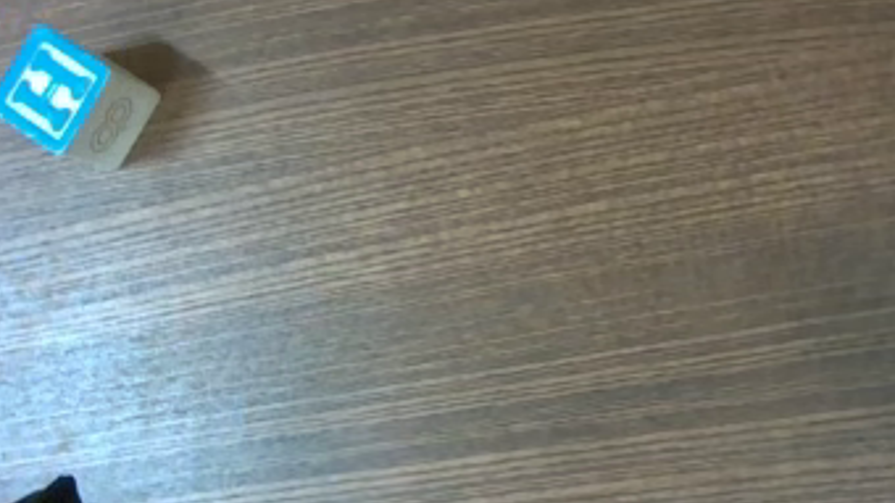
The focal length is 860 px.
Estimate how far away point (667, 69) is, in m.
0.258
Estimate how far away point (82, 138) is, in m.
0.254
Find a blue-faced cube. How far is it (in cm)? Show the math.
Pixel: (75, 104)
Edges: (47, 149), (100, 58)
Apparent span = √((100 - 47)² + (149 - 58)²) = 105 px
Actual span ≈ 3.1 cm
Distance = focal length × actual span / apparent span = 860 × 3.1 / 105 = 25.4 cm
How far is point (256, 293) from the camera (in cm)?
26.9
